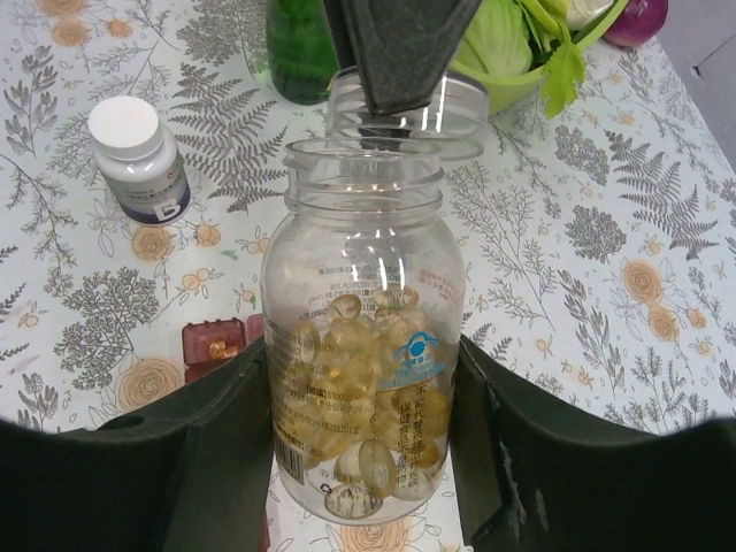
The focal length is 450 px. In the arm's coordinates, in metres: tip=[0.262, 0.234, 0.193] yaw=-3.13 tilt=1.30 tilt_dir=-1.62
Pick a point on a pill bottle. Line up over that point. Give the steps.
Pill bottle: at (363, 275)
Going straight down, the gripper lands at: (364, 339)
Offset right in the picture ≈ -0.012 m
Offset up in the picture ≈ -0.005 m (as if seen from straight overhead; perspective puts the point's pixel above the landing spot)
Picture right, in the arm's axes = (cos(yaw), sin(yaw)) = (cos(-3.13), sin(-3.13)) = (-1.000, -0.012)
Picture up, in the arm's axes = (-sin(yaw), cos(yaw)) = (0.012, -1.000)
Move = offset right * picture right + offset up * picture up = -0.012 * (-1.000, -0.012) + (-0.005) * (0.012, -1.000) = (0.012, 0.005) m
Target = tip + move = (0.262, 0.234) + (0.012, 0.005) = (0.274, 0.239) m
Distance to move = sqrt(0.012^2 + 0.005^2) = 0.013 m
Lined up before moving (within 0.02 m)? 0.013 < 0.02, so yes
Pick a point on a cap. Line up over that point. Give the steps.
Cap: at (123, 123)
Going straight down, the gripper lands at: (364, 339)
Offset right in the picture ≈ -0.128 m
Offset up in the picture ≈ 0.149 m
Picture right, in the arm's axes = (cos(yaw), sin(yaw)) = (cos(-3.13), sin(-3.13)) = (-1.000, -0.012)
Picture up, in the arm's axes = (-sin(yaw), cos(yaw)) = (0.012, -1.000)
Move = offset right * picture right + offset up * picture up = -0.128 * (-1.000, -0.012) + 0.149 * (0.012, -1.000) = (0.130, -0.147) m
Target = tip + move = (0.262, 0.234) + (0.130, -0.147) = (0.392, 0.087) m
Distance to move = sqrt(0.130^2 + (-0.147)^2) = 0.196 m
Lined up before moving (within 0.02 m)? 0.196 >= 0.02, so no
